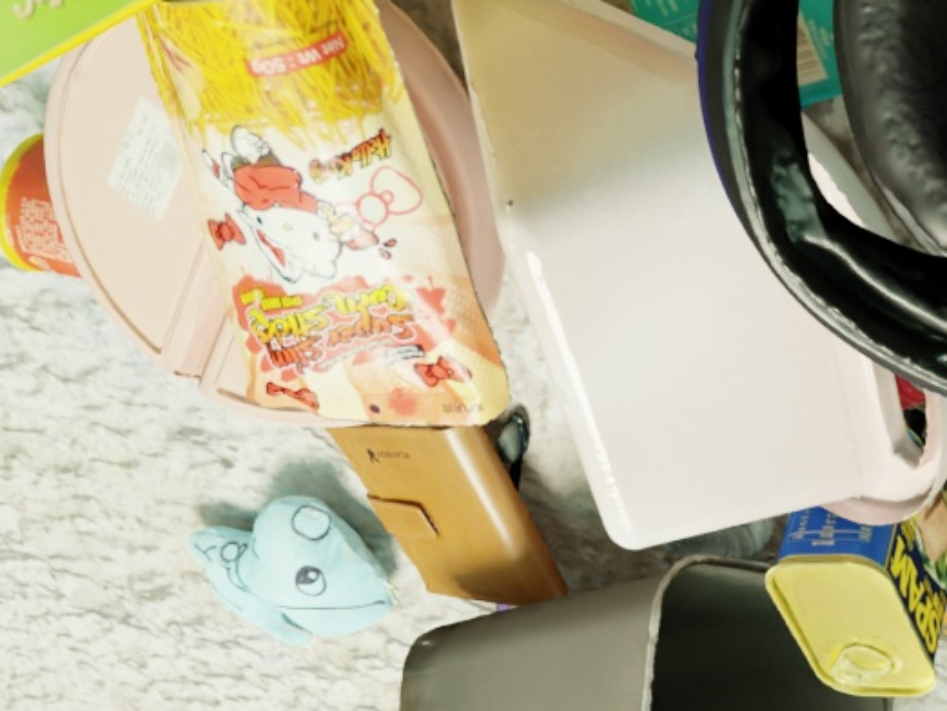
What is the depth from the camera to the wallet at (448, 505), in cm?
93.4
